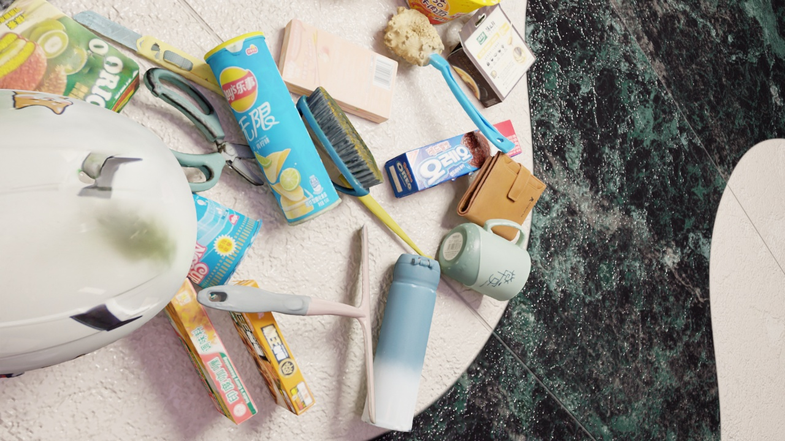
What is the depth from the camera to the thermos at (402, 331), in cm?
71.9
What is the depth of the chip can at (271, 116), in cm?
64.2
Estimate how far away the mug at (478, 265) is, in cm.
78.4
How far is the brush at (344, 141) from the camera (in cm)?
69.2
